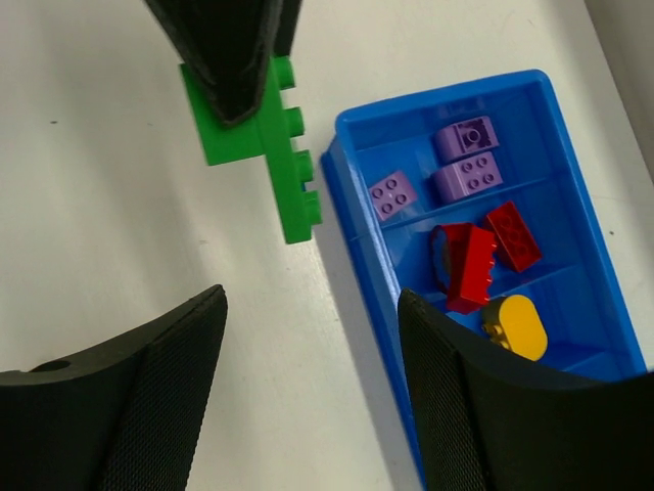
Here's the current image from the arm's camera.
### Which way would a fan aimed from the yellow oval lego at (512, 319) at the green block at (267, 133) push the air, left or right as seen by the camera?
Left.

### If a sheet were pulled sideways across the picture so it covered the green block at (267, 133) before the yellow oval lego at (512, 319), which side would it come from, left or right?
Left.

### Flicking between left and right images of a stereo camera here, which would appear to jump less: the green block at (267, 133) or the yellow oval lego at (512, 319)?
The yellow oval lego.

### Suppose the green block at (267, 133) and the yellow oval lego at (512, 319) traded spots. Would the green block at (267, 133) then be farther from the camera than the yellow oval lego at (512, 319)?
Yes.

